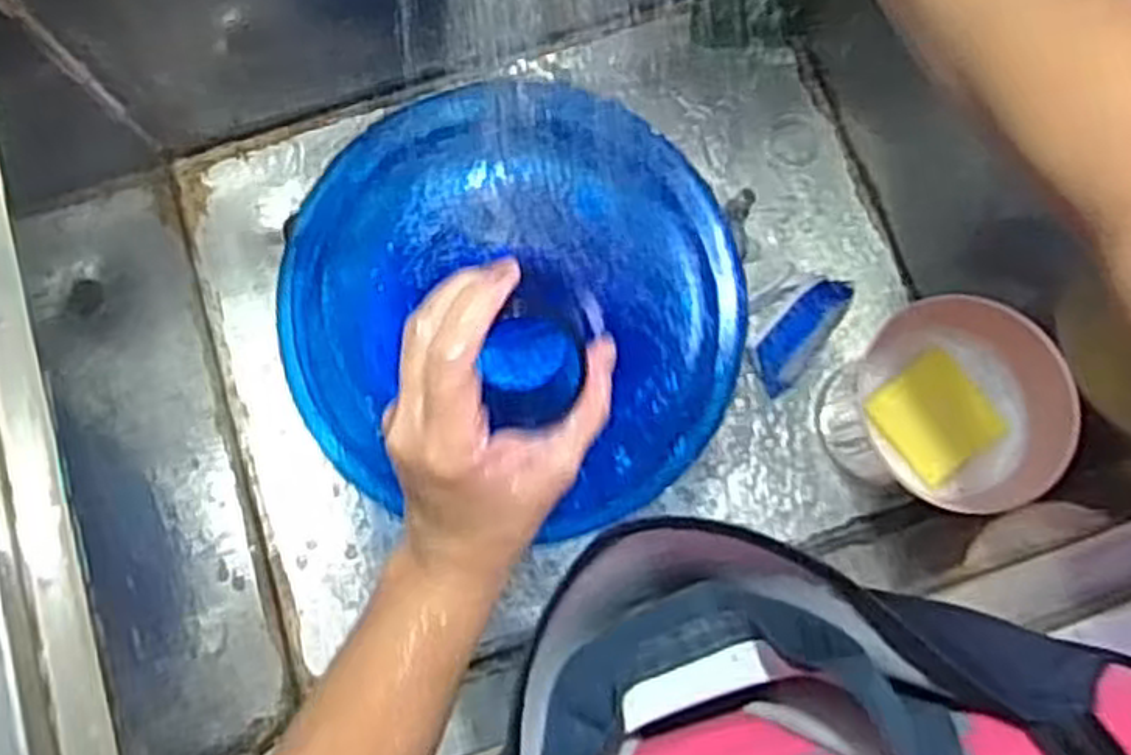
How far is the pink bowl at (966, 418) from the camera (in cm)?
75.4
